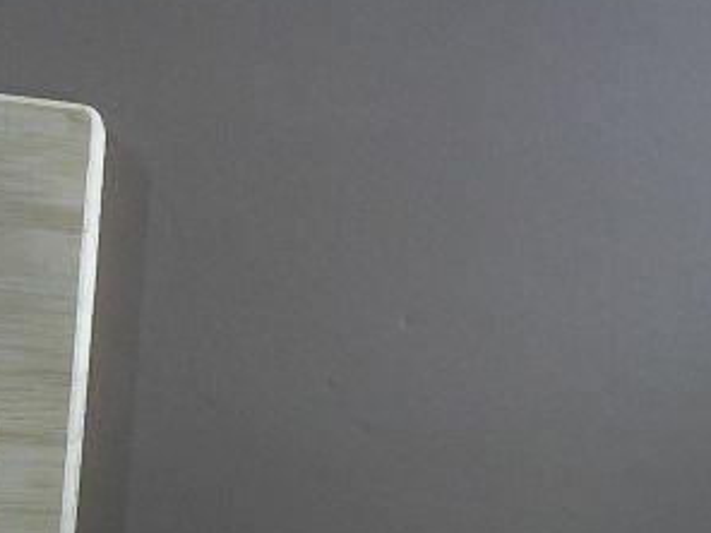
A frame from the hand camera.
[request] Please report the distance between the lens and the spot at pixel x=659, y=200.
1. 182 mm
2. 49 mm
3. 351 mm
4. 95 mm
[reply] 3. 351 mm
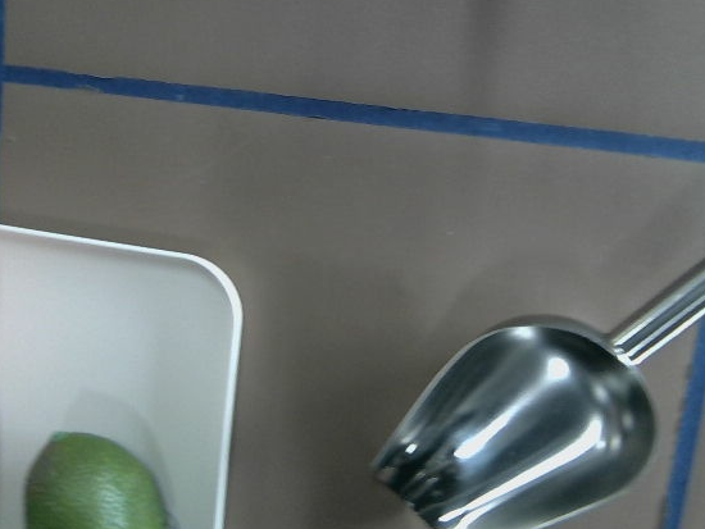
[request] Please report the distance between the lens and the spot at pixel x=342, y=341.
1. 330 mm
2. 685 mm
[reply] 1. 330 mm
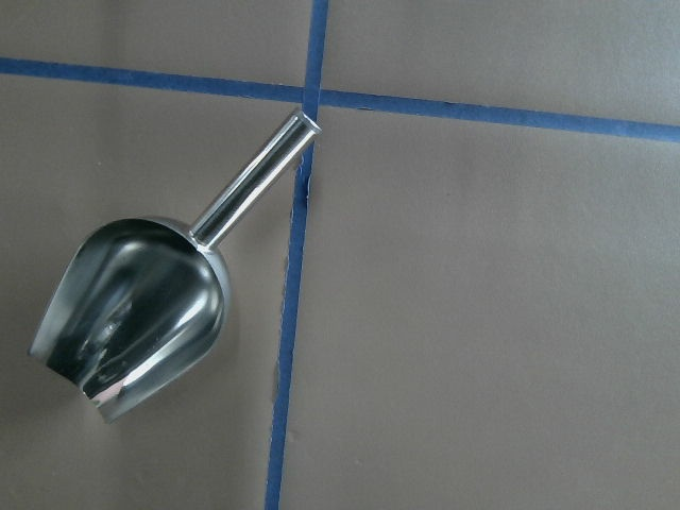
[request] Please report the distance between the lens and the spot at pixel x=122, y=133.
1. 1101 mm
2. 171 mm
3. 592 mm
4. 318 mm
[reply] 4. 318 mm
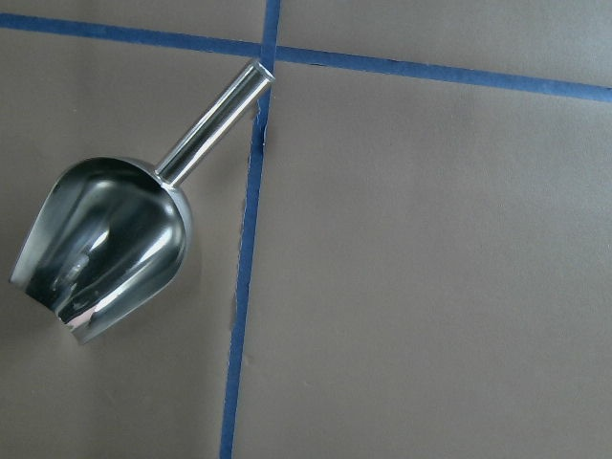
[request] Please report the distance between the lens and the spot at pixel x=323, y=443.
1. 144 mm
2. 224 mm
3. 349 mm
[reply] 3. 349 mm
